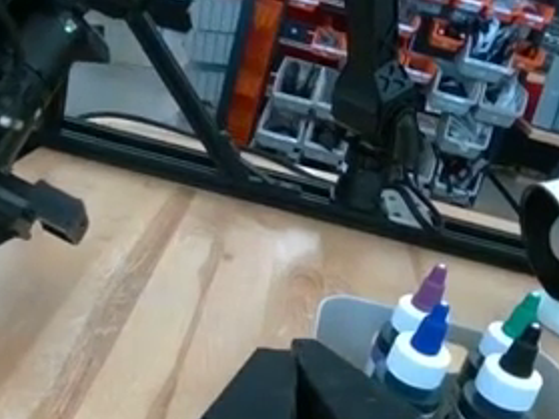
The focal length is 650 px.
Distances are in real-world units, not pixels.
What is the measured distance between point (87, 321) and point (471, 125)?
6.531 feet

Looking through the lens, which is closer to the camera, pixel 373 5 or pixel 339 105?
pixel 373 5

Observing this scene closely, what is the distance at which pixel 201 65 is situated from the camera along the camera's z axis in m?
2.742

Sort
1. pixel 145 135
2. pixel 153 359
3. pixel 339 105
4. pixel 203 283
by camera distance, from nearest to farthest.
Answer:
pixel 153 359, pixel 203 283, pixel 339 105, pixel 145 135

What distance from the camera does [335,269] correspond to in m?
0.611

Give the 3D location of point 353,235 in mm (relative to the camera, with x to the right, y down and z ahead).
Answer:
(76, 29, 699)

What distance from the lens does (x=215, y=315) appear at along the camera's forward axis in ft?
1.572

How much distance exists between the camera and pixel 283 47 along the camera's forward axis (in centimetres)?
244.9

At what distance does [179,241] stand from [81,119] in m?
0.292

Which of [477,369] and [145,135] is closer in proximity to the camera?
[477,369]

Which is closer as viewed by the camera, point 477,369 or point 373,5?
point 477,369

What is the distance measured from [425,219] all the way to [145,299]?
14.71 inches

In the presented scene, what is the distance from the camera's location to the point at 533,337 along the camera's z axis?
1.009ft

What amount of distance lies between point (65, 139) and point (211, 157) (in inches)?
6.47

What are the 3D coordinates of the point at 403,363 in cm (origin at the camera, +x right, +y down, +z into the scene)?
(5.8, 7.4, 31.2)

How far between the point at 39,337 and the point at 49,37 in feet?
0.622

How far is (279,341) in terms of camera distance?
0.471 metres

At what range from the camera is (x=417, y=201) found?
2.430 feet

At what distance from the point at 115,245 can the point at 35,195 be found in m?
0.166

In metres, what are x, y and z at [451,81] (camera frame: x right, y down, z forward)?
(0.566, -0.423, 2.249)

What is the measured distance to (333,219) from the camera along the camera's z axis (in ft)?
2.362

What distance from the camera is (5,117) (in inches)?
14.60

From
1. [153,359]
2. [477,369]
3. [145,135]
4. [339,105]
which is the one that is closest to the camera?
[477,369]
